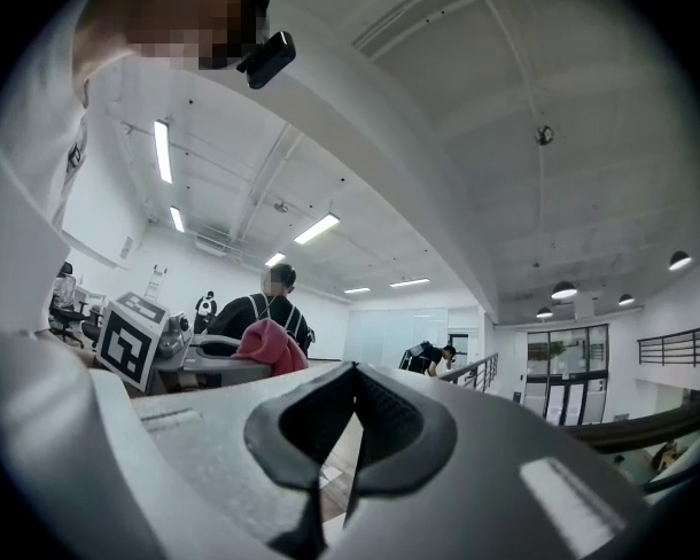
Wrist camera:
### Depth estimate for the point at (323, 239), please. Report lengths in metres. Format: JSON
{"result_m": 4.56}

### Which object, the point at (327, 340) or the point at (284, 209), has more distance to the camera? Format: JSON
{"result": "point at (327, 340)"}

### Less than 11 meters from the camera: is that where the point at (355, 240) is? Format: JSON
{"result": true}

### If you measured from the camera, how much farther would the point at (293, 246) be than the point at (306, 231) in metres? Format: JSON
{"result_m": 2.46}

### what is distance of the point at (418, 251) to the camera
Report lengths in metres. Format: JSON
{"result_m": 4.40}

